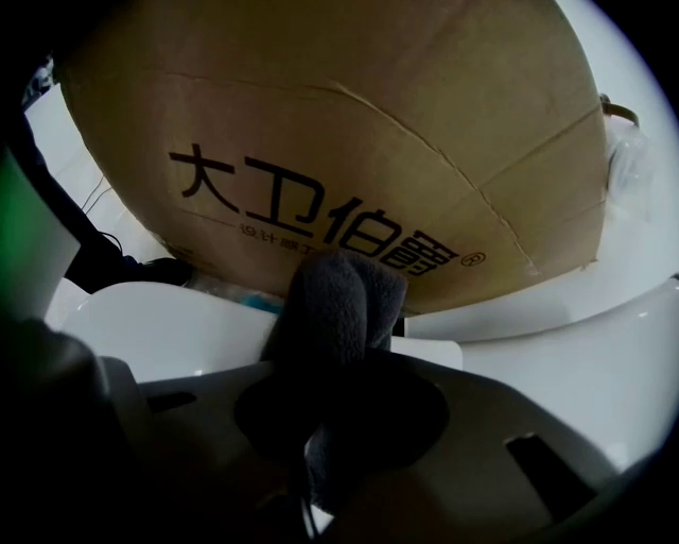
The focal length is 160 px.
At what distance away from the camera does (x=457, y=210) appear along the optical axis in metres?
0.119

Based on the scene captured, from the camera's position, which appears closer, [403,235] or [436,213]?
[436,213]

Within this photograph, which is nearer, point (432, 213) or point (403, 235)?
point (432, 213)

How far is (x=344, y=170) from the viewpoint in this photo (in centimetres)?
10.8

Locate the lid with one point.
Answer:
(159, 329)

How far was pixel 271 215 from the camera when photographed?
0.157m

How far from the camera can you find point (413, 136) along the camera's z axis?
0.078 m

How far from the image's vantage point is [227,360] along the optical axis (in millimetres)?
86

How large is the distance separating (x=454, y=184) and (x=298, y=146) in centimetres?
11.8

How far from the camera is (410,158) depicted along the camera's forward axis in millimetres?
91

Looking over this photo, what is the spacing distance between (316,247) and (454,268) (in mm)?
190

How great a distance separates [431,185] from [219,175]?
183mm

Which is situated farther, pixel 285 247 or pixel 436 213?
pixel 285 247

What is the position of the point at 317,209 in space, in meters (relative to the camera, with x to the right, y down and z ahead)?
(-0.023, -0.058, 0.145)

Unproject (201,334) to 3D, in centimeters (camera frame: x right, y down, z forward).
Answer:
(-9.4, 4.2, 8.3)

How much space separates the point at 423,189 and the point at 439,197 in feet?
0.053

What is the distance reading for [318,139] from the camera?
8.9 cm

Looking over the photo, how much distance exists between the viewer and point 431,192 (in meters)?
0.111
